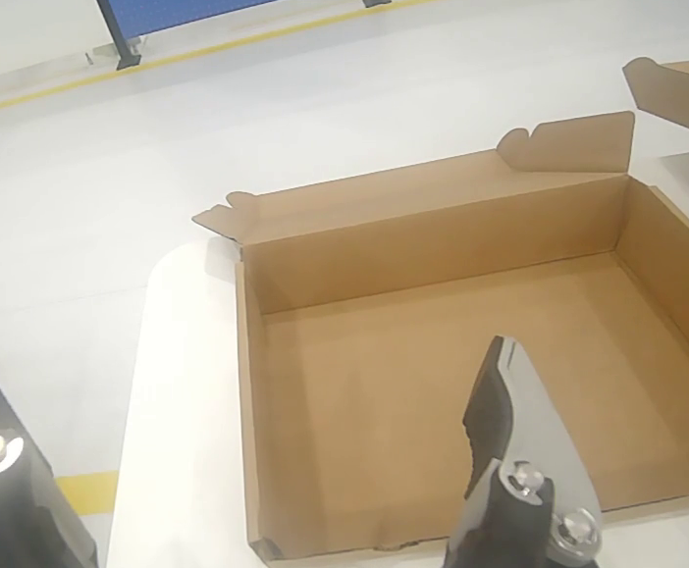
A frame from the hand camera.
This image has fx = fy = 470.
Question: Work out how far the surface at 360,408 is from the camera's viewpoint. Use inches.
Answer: Its depth is about 13.7 in.

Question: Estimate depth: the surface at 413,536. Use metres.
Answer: Somewhere near 0.286 m.

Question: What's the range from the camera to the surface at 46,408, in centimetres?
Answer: 121.2 cm, roughly.

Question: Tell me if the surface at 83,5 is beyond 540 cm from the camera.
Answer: No

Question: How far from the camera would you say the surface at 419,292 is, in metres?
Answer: About 0.419 m.

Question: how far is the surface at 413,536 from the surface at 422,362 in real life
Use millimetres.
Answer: 128 mm or so.

